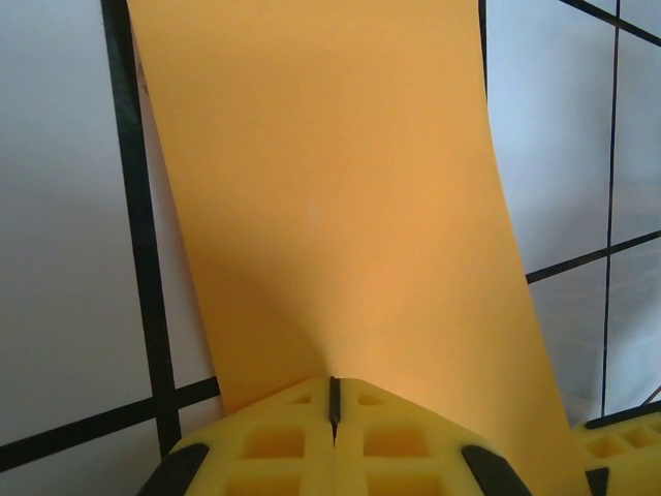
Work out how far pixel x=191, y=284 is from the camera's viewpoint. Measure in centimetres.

7.5 centimetres

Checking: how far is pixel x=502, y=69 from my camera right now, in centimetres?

12.8 centimetres

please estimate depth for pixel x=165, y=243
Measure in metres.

0.072 metres

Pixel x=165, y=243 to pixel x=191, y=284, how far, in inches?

0.4 inches

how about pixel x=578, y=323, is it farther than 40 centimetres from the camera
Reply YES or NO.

NO

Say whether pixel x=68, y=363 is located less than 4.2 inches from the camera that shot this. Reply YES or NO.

YES

